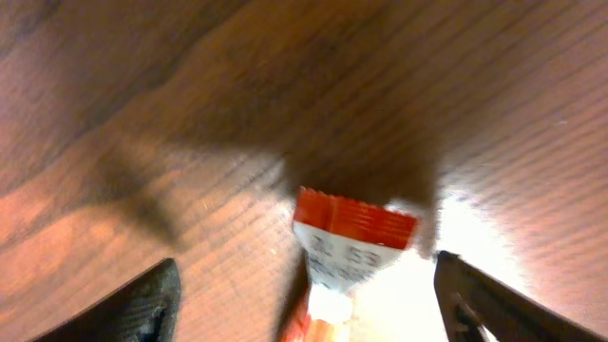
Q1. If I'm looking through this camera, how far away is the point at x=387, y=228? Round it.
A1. approx. 3 in

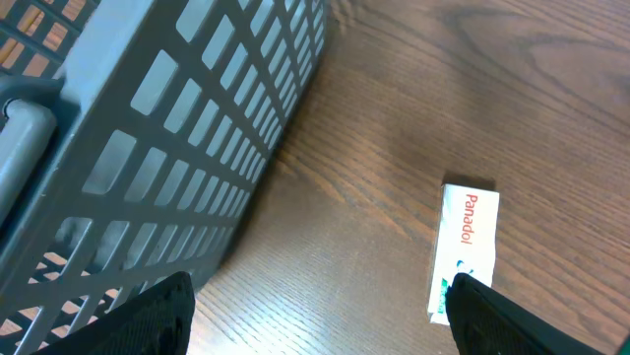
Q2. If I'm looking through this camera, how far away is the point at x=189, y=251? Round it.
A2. approx. 10 in

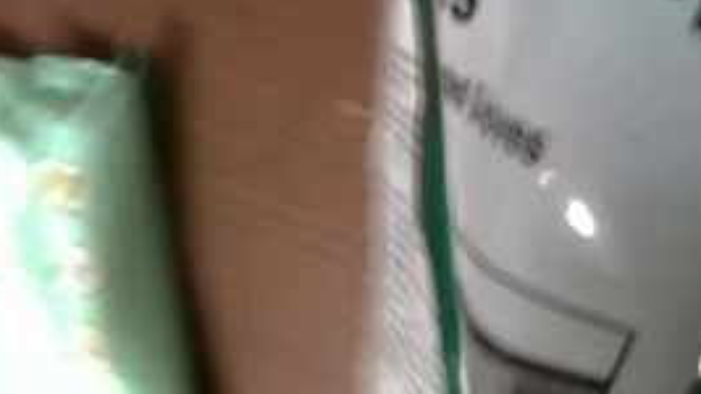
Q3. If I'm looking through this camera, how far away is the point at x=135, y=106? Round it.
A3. approx. 9 in

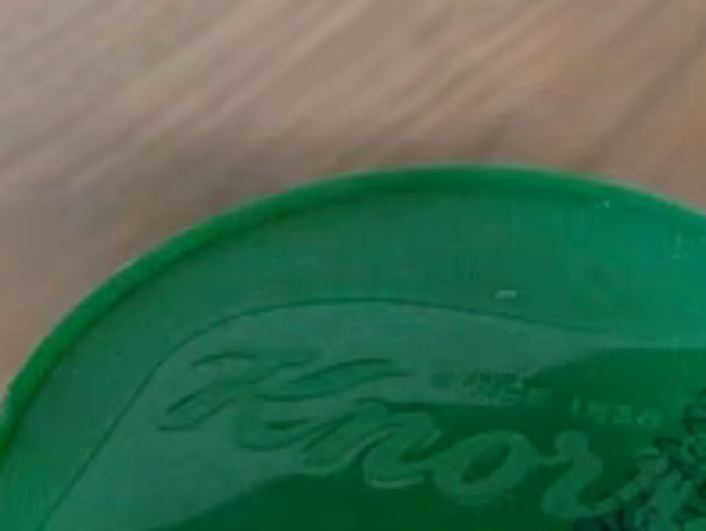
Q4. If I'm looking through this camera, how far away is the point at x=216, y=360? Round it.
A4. approx. 3 in

